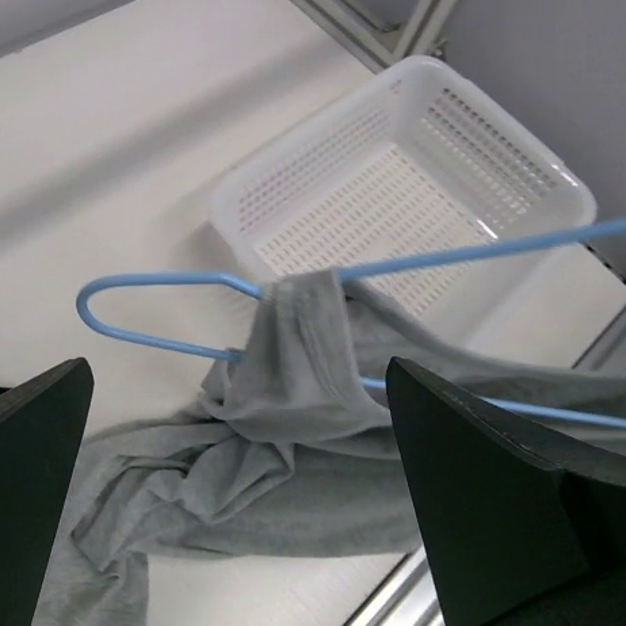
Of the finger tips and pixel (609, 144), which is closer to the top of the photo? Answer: pixel (609, 144)
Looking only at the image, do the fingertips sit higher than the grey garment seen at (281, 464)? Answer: yes
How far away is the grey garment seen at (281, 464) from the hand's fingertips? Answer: approx. 12.3 inches
